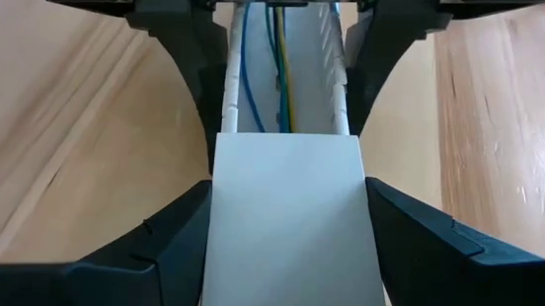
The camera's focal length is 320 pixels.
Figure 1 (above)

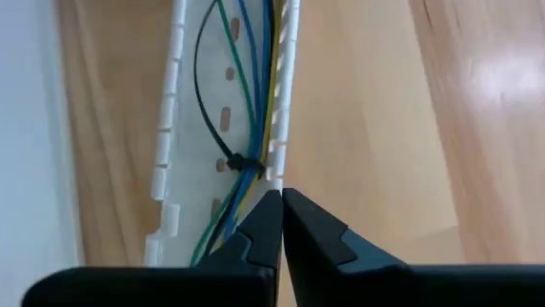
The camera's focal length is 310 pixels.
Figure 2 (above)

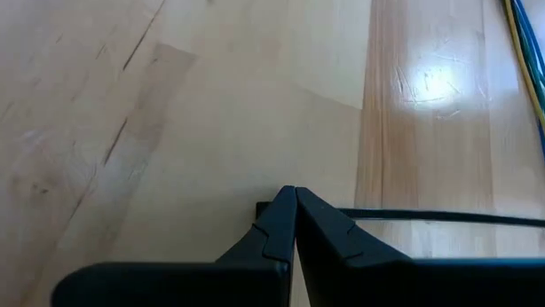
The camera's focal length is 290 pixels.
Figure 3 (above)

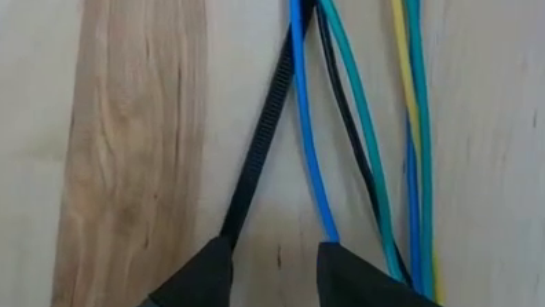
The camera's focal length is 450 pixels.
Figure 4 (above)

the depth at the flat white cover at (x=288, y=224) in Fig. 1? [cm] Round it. ~9 centimetres
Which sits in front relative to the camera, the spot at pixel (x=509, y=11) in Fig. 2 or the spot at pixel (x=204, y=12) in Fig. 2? the spot at pixel (x=204, y=12) in Fig. 2
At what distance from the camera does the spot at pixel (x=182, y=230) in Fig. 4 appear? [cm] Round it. ~10 centimetres
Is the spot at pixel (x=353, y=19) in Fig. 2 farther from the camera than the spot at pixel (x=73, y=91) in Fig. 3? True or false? true
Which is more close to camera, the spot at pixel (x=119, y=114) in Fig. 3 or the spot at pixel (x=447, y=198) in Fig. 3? the spot at pixel (x=119, y=114) in Fig. 3
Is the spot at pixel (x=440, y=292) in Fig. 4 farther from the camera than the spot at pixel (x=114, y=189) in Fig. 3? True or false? true
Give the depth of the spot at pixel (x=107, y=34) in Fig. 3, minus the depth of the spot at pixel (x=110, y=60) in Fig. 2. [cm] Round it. -5 centimetres
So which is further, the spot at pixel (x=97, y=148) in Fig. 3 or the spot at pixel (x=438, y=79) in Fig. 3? the spot at pixel (x=438, y=79) in Fig. 3
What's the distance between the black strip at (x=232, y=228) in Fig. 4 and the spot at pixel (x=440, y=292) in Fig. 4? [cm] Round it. ~6 centimetres
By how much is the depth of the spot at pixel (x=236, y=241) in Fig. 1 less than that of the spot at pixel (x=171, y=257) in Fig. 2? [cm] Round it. 6 centimetres
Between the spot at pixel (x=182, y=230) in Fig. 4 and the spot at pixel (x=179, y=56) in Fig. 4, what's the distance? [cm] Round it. ~4 centimetres
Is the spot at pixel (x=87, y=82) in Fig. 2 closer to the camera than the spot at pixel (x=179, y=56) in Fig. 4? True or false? false
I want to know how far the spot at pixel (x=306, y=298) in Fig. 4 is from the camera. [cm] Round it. ~11 centimetres
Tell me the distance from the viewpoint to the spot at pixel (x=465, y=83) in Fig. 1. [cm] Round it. ~18 centimetres
